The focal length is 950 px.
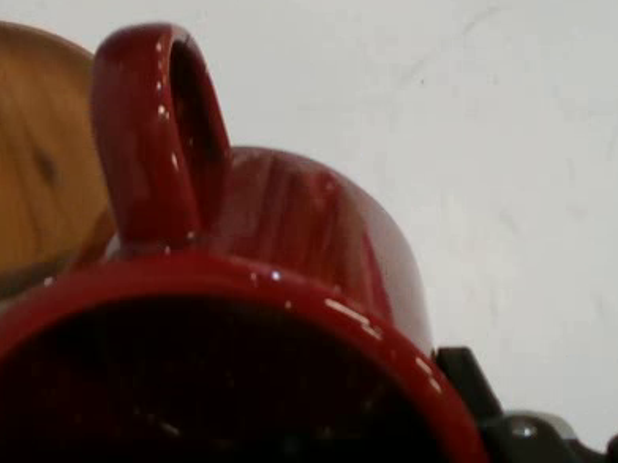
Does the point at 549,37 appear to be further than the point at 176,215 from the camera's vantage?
Yes

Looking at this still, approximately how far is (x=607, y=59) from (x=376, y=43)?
0.378 feet

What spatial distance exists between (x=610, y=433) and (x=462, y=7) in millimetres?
251

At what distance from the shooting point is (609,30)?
50.5 centimetres

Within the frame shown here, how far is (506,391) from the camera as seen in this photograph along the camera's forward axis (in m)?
0.349

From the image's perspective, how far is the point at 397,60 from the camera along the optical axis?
1.547 feet

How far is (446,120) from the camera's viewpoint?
0.445 metres

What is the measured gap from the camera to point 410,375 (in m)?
0.130

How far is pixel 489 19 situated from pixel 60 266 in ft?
0.871

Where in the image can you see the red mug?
(275, 253)

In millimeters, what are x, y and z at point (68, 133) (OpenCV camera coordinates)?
(-102, -42, 402)

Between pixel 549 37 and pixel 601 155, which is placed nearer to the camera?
pixel 601 155

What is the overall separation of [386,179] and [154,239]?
0.285 m

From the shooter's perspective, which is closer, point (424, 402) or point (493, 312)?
point (424, 402)

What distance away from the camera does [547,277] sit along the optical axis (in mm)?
388

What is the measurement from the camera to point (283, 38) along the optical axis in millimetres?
474

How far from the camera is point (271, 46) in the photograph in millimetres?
469

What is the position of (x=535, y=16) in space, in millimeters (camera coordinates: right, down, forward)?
(117, -112, 507)
